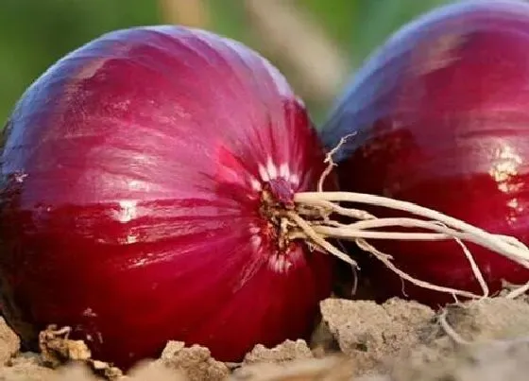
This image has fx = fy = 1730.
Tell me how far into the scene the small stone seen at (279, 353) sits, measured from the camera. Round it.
0.40 m, roughly.
